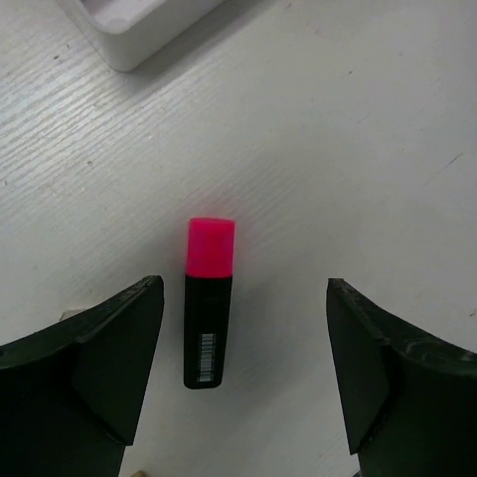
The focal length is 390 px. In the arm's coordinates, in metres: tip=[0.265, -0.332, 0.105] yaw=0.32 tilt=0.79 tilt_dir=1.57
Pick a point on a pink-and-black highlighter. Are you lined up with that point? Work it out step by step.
Pink-and-black highlighter: pixel (210, 250)
Where the gripper would land if it went straight down: (208, 254)
Error right in the image ≈ 0.001 m
Error up in the image ≈ 0.002 m
Image right, in the arm's axes = (cos(yaw), sin(yaw)) = (cos(0.32), sin(0.32)) = (0.949, 0.315)
Image up, in the arm's axes = (-sin(yaw), cos(yaw)) = (-0.315, 0.949)
Move = error right · image right + error up · image up = 0.001 · (0.949, 0.315) + 0.002 · (-0.315, 0.949) = (0.000, 0.002) m
Goal = tip + move = (0.265, -0.332) + (0.000, 0.002) = (0.265, -0.330) m
Length of the move = √(0.000² + 0.002²) = 0.002 m
Lined up (within 0.02 m)? 0.002 < 0.02, so yes
